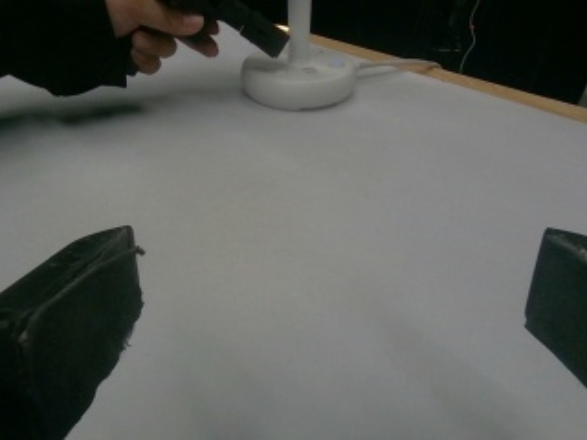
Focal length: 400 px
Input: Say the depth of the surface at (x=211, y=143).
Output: 33.1 centimetres
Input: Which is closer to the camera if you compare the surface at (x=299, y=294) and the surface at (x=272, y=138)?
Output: the surface at (x=299, y=294)
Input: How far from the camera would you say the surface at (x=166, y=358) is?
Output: 18.0 centimetres
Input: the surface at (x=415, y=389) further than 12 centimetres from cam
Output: yes
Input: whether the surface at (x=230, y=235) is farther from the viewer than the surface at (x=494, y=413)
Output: yes
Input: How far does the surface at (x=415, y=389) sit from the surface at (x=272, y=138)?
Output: 23.2 centimetres
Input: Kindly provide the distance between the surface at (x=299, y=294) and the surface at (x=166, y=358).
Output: 7.2 centimetres
